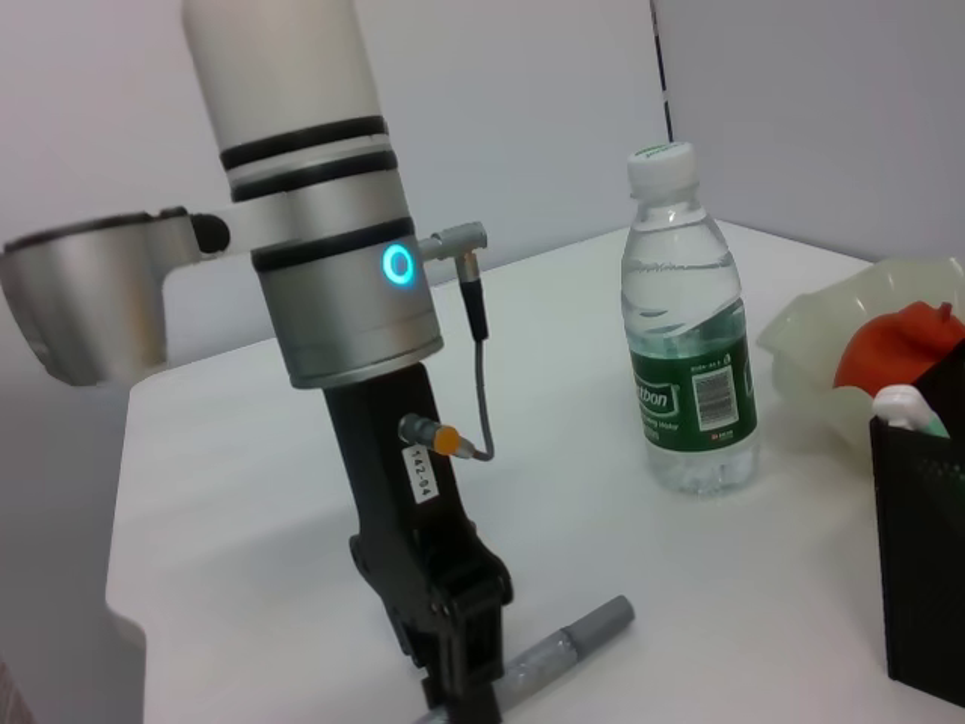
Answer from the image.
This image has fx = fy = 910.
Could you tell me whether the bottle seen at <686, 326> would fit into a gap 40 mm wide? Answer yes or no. No
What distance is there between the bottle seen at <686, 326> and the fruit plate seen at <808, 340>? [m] Roughly 0.125 m
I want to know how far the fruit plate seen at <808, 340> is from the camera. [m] Roughly 0.533 m
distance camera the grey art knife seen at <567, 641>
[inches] Roughly 15.0 in
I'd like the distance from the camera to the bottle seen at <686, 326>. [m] Roughly 0.445 m
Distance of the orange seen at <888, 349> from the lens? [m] Roughly 0.479 m
